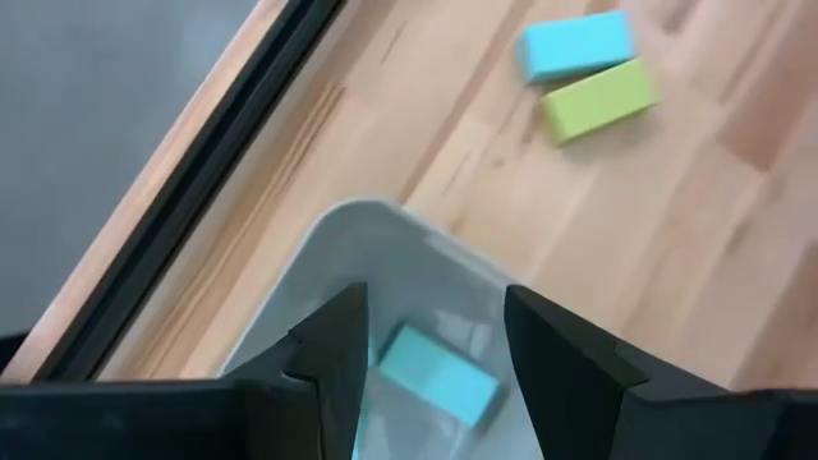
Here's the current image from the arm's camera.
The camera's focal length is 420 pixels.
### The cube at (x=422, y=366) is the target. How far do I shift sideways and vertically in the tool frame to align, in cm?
Move the gripper 0.5 cm left and 8.9 cm down.

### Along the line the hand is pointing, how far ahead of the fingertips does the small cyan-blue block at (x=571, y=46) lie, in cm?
Estimated 16.6 cm.

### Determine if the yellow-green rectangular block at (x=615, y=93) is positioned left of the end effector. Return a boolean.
False

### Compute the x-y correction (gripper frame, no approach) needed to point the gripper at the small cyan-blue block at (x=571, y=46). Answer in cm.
It's 8.3 cm right and 7.6 cm up.

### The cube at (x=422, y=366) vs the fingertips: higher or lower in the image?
The cube at (x=422, y=366) is lower in the image.

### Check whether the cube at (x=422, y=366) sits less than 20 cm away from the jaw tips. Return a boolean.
True

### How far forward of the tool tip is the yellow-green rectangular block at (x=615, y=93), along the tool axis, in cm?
Looks like 15.7 cm.

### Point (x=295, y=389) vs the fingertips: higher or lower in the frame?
Point (x=295, y=389) is lower in the frame.

